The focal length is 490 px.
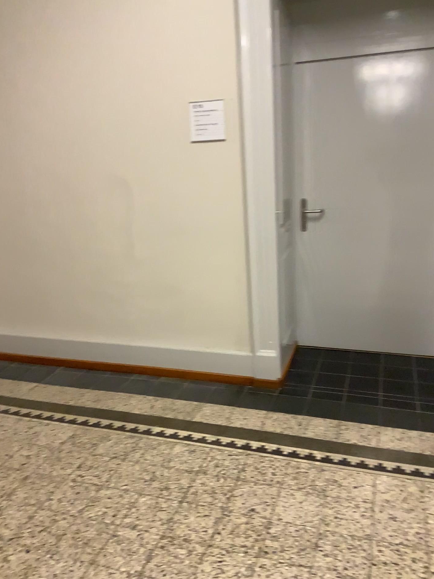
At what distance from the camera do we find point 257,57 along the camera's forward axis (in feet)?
8.37

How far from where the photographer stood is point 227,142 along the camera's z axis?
2770 mm

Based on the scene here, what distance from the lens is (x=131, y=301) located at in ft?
10.9

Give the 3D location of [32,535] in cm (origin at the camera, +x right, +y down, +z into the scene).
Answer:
(-76, 102, 203)

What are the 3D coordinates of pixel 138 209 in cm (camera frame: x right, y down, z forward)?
(-50, -51, 309)

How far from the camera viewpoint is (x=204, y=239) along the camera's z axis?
3.00 m

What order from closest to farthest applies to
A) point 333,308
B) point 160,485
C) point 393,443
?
point 160,485 → point 393,443 → point 333,308

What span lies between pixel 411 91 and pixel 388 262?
3.54ft

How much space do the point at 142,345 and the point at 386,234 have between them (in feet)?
5.96

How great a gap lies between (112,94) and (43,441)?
80.6 inches

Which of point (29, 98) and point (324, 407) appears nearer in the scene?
point (324, 407)

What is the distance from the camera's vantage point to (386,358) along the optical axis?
3394mm

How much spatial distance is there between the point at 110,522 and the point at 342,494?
101 cm

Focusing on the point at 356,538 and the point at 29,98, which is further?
the point at 29,98

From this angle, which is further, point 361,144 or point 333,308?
point 333,308

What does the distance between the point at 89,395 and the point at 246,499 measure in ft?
4.53

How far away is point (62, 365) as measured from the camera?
3544 millimetres

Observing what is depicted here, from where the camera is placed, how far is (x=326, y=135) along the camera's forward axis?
3.20 m

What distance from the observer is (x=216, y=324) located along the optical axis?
315 centimetres

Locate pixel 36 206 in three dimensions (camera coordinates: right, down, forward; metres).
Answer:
(-1.24, -0.57, 3.36)

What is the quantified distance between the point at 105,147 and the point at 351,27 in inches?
66.0

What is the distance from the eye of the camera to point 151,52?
2776 mm

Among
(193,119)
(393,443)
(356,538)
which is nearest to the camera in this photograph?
(356,538)
